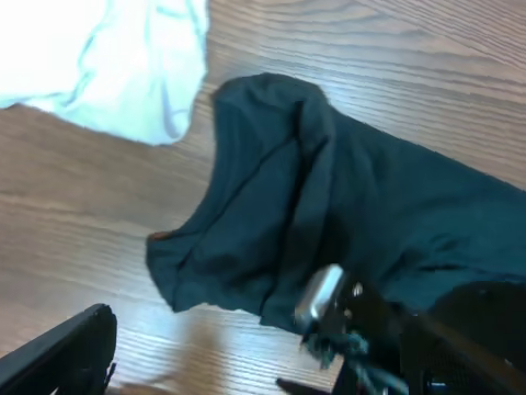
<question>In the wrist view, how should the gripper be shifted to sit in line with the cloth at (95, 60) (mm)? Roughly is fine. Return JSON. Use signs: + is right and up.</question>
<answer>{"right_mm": -138, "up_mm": 45}</answer>
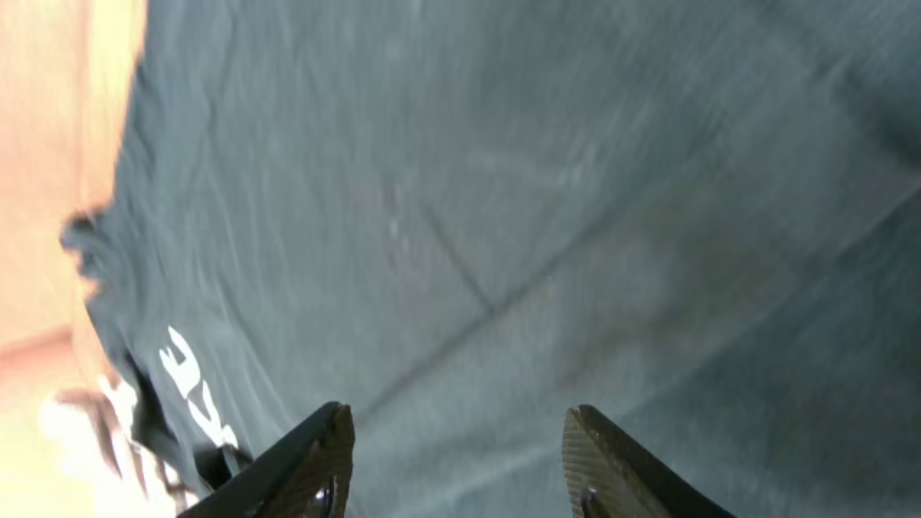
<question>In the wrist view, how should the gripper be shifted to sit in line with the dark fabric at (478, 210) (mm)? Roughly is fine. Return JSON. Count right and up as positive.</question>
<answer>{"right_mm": 8, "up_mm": 14}</answer>
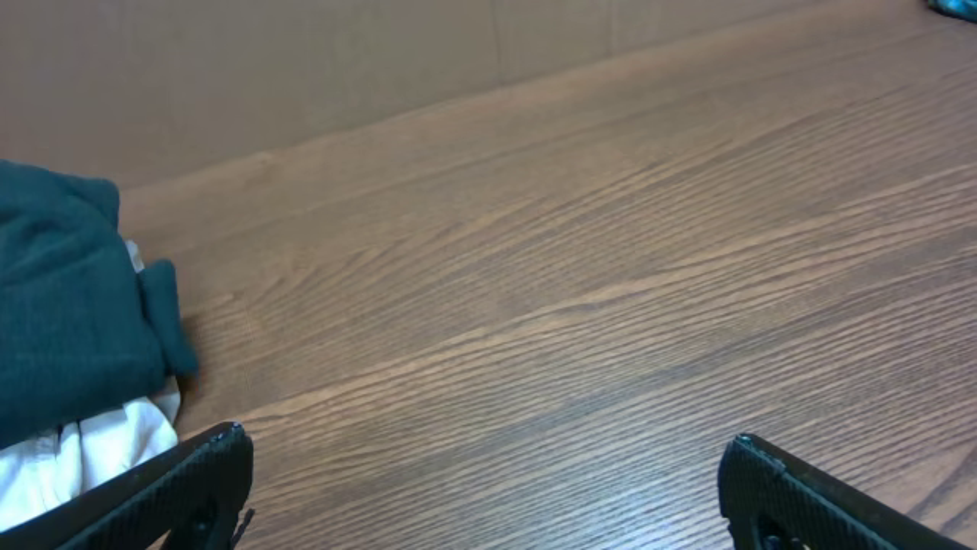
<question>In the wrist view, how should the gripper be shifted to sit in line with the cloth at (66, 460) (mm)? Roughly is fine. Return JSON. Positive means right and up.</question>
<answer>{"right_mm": -203, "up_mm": -111}</answer>
